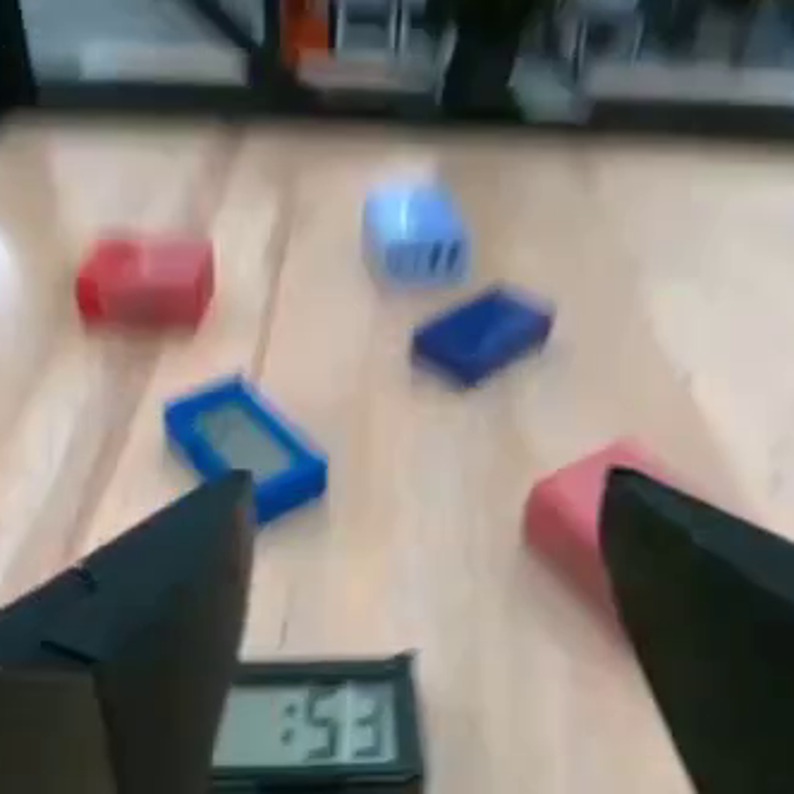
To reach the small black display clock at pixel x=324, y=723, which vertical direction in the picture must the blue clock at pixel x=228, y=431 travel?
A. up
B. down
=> B
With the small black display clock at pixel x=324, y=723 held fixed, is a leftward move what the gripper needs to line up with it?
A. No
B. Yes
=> B
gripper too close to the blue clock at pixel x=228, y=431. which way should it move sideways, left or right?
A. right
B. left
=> A
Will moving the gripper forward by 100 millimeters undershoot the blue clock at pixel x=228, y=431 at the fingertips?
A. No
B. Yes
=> B
